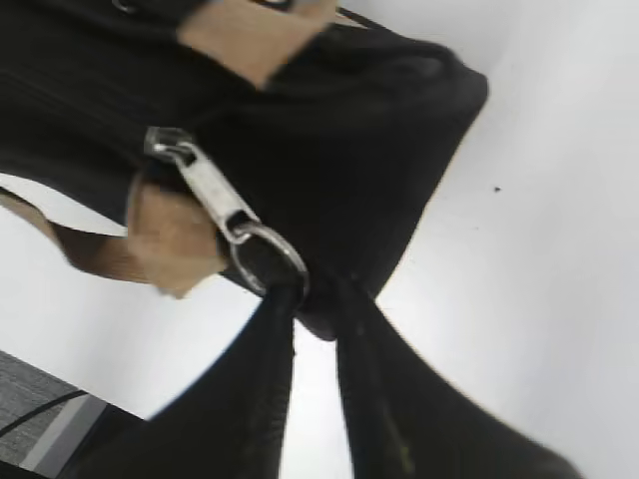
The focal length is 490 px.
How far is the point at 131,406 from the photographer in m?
0.352

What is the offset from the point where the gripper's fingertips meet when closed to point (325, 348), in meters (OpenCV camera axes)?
(0.004, 0.056, 0.190)

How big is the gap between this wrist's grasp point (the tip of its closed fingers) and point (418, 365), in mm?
42

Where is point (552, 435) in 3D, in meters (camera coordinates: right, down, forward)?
(0.135, 0.125, 0.288)

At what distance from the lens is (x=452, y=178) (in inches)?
10.97

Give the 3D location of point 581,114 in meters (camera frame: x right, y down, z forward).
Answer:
(0.136, -0.056, 0.259)

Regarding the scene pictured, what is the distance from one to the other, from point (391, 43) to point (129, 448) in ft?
0.802

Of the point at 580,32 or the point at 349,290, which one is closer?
the point at 349,290

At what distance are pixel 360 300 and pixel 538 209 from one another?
7.88 inches

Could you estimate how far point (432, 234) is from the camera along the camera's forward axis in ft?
0.938

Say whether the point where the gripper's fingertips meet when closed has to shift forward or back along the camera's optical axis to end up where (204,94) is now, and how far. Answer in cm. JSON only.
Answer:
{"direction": "forward", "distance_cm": 14.1}

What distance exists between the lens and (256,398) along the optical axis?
7.2 centimetres

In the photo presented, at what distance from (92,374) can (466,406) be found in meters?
0.349

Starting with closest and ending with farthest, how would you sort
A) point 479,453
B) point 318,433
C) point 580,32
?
point 479,453 < point 580,32 < point 318,433

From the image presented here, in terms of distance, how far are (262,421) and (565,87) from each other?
0.835 feet

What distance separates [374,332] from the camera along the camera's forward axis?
0.304 ft

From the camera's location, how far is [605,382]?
0.277 m

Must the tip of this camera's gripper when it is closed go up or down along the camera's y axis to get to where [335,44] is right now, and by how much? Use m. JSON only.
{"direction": "up", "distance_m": 0.119}

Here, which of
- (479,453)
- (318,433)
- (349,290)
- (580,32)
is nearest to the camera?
(479,453)

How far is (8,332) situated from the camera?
0.365 metres

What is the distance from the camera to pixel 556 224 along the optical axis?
0.270m

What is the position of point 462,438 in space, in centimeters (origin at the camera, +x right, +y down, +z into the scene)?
(1.8, 2.7, 6.2)

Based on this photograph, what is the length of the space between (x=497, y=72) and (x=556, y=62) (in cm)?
2.9

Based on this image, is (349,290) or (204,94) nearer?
(349,290)

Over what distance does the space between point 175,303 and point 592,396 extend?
0.261m

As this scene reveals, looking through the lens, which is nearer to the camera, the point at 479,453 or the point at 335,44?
the point at 479,453

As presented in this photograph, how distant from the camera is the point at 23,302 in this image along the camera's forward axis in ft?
1.174
